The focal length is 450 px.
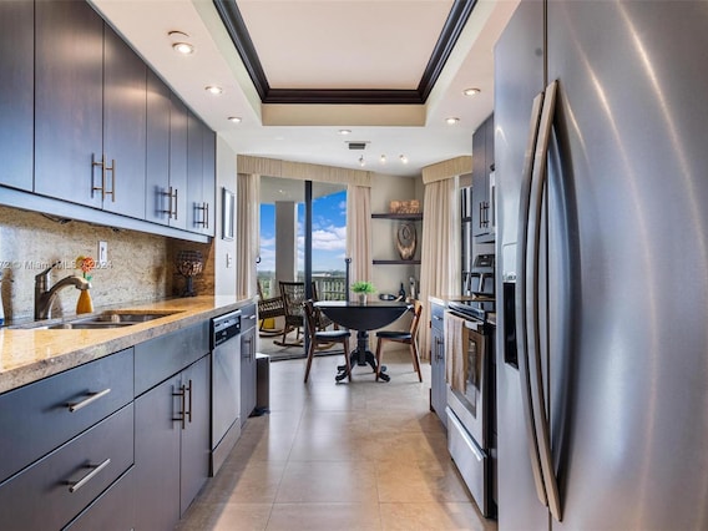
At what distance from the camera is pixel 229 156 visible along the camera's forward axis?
14.0 feet

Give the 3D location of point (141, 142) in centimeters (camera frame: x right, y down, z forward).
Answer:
(-113, -65, 237)

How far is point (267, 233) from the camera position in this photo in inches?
264

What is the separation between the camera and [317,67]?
10.6 feet

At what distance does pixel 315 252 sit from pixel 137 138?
3832mm

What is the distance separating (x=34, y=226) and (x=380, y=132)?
8.98 ft

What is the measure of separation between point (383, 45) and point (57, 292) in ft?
7.78

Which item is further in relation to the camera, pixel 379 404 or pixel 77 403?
pixel 379 404

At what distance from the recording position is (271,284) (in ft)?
21.6

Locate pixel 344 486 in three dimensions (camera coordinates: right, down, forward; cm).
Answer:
(-5, 119, 240)

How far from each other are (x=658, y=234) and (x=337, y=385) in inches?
161

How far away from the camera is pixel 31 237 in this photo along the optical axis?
2.00 m

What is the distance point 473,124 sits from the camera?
12.1 feet

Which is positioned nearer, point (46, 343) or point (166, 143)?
point (46, 343)

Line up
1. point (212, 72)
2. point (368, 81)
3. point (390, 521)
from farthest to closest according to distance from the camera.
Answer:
1. point (368, 81)
2. point (212, 72)
3. point (390, 521)

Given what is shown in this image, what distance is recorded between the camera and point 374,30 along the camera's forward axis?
273 cm

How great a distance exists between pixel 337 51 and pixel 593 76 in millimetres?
2536

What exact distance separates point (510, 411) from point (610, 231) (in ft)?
2.19

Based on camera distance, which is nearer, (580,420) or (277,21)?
(580,420)

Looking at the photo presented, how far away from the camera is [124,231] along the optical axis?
2904mm

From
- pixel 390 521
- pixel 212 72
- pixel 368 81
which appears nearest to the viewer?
pixel 390 521

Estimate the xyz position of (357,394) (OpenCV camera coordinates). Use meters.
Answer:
(0.03, 1.20, 4.16)

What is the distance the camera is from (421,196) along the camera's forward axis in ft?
20.9
